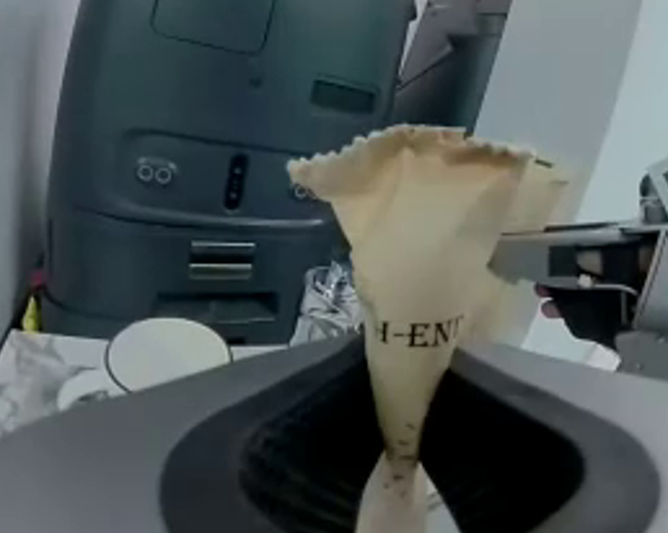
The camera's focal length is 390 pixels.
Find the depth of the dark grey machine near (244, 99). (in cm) Approximately 51.9 cm.
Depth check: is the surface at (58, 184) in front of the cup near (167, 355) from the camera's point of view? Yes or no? No
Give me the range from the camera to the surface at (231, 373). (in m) I'd say 0.093 m.
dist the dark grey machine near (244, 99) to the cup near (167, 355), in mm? Somewhere around 393 mm.
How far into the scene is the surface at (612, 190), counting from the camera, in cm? Looks like 41.1 cm.
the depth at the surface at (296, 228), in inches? Maybe 26.1 in.
